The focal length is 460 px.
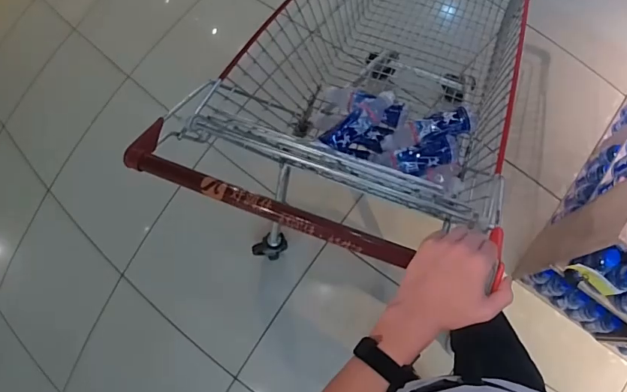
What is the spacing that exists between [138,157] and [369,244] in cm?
35.9

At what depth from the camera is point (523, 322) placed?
1470 millimetres

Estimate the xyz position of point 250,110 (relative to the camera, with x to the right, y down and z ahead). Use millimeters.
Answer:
(-132, -169, 919)

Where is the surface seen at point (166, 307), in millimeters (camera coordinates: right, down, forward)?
(-538, 360, 1537)

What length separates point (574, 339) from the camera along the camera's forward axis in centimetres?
131.4

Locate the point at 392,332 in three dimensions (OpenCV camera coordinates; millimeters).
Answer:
(78, 142, 460)

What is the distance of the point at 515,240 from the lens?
1.452 metres

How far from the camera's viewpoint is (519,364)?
2.349 ft

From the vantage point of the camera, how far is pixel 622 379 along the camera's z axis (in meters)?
1.227

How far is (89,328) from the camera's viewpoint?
1.552 m

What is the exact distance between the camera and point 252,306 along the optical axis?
1.504 metres

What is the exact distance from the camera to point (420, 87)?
1171mm

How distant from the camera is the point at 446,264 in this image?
47.6 centimetres
